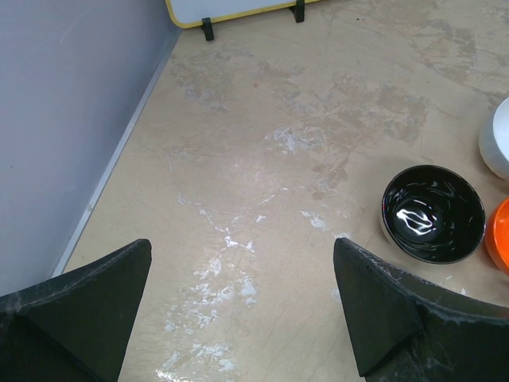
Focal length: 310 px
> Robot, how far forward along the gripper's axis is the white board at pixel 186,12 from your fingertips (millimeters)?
420 mm
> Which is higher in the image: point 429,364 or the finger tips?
the finger tips
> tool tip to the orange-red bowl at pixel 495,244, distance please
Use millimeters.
325 mm
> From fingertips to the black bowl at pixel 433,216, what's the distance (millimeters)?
319 mm
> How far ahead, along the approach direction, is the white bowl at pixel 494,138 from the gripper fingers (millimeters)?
203 mm
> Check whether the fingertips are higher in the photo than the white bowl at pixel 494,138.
no
